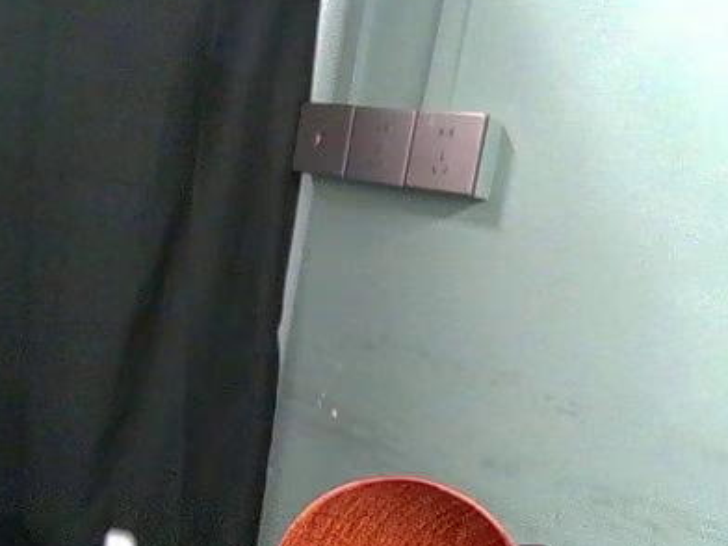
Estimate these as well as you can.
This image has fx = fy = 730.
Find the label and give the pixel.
No label visible
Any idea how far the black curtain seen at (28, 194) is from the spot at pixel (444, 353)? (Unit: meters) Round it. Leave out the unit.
0.49
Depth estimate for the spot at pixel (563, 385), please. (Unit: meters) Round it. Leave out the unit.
0.75
